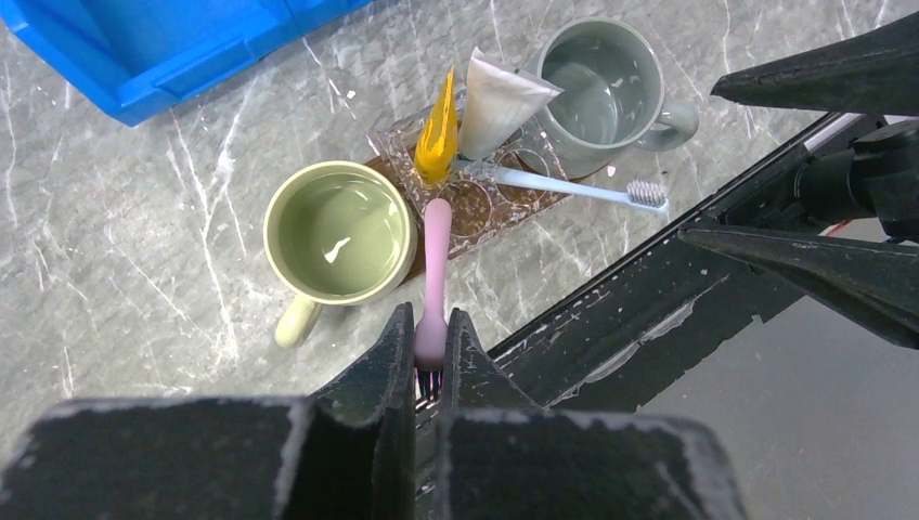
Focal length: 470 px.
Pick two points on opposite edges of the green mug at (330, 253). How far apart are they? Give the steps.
Physical span ≈ 8.9 cm
Edges: (288, 179), (358, 303)
Apparent span = sqrt((358 - 288)^2 + (303 - 179)^2) = 142 px
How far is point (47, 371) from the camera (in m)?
0.377
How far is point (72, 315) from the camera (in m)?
0.380
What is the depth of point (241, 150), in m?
0.396
